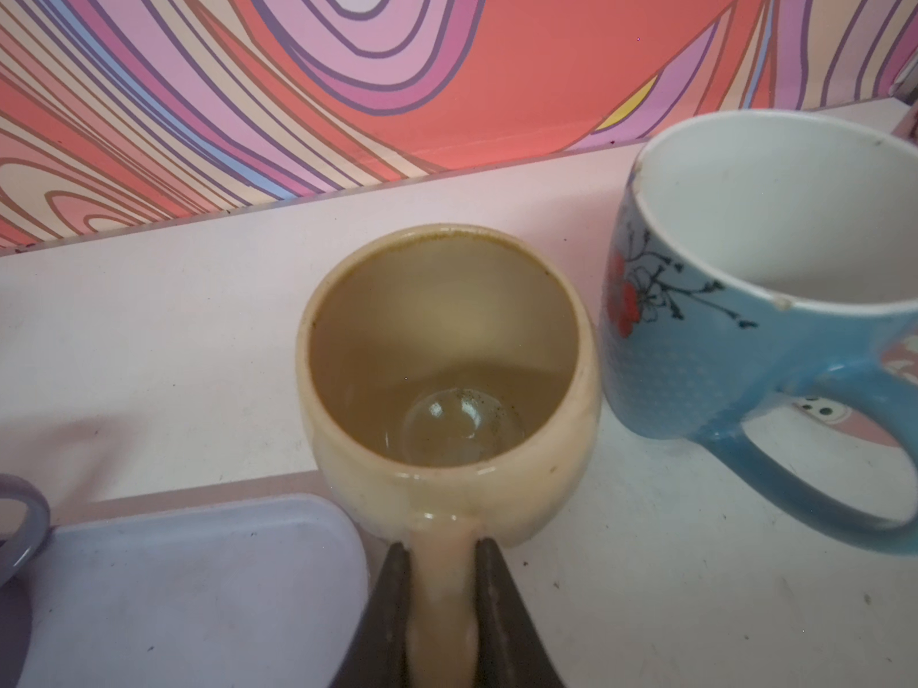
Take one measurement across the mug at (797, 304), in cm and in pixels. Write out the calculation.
Physical span ≈ 11.9 cm
Edge pixels: (792, 113), (803, 522)
Span in the image = √((803 − 792)² + (522 − 113)²) = 409 px
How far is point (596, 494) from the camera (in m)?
0.165
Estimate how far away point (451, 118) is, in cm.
31.3
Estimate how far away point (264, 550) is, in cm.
16.4
